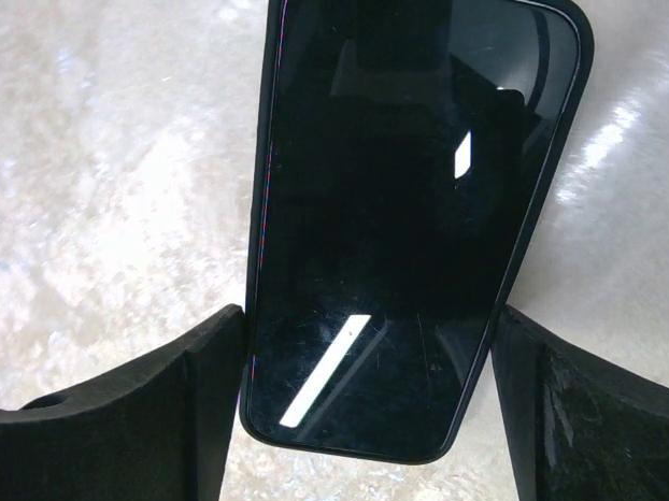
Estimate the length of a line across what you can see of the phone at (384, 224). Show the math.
Actual span ≈ 7.6 cm
Opposite edges: (251, 214), (529, 236)
Apparent span = √((529 − 251)² + (236 − 214)²) = 279 px
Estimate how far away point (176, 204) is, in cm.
14.9
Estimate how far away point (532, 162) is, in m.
0.12
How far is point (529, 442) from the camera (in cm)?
11.3
